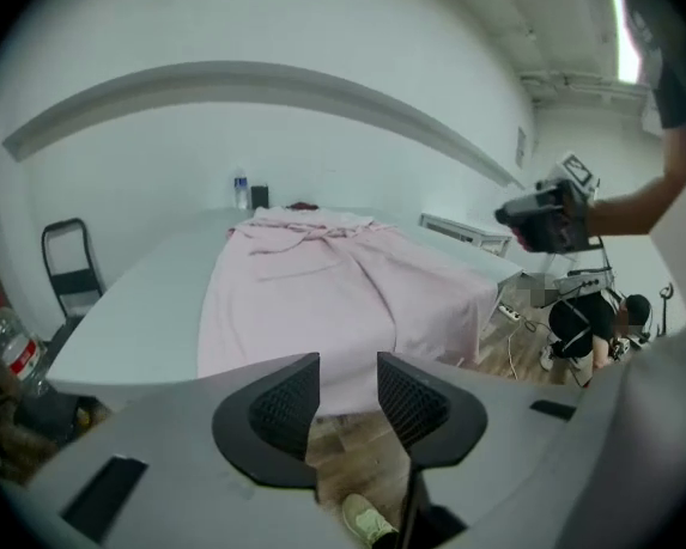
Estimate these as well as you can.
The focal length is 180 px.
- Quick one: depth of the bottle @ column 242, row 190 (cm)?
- approx. 80.9 cm
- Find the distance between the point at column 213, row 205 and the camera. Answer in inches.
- approx. 31.9 in
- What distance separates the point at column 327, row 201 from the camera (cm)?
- approx. 107.4 cm
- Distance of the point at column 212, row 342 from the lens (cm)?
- approx. 14.6 cm
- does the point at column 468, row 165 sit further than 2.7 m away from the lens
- no
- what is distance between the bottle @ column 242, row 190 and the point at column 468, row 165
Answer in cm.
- approx. 200.5 cm
